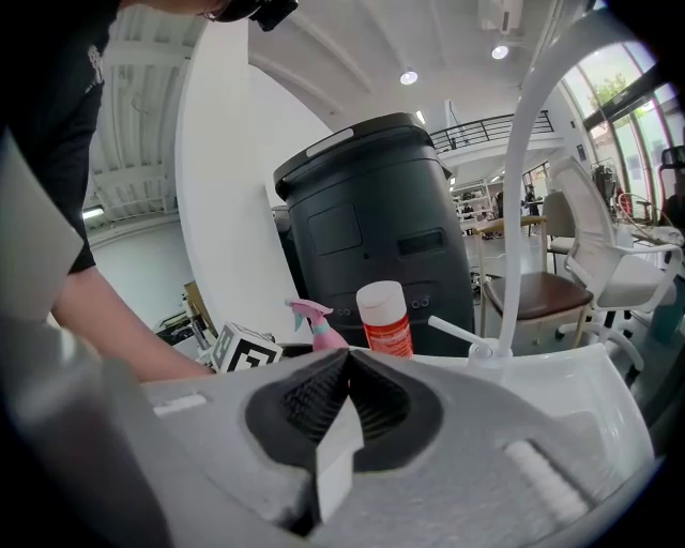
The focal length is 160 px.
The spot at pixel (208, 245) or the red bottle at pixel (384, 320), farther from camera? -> spot at pixel (208, 245)
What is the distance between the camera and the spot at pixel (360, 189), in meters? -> 0.404
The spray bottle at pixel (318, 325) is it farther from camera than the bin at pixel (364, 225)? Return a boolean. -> false
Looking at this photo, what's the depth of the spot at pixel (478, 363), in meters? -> 0.151
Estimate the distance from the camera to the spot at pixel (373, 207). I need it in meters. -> 0.402
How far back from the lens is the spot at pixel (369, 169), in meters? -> 0.382
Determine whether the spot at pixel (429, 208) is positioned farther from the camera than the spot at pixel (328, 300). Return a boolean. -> false
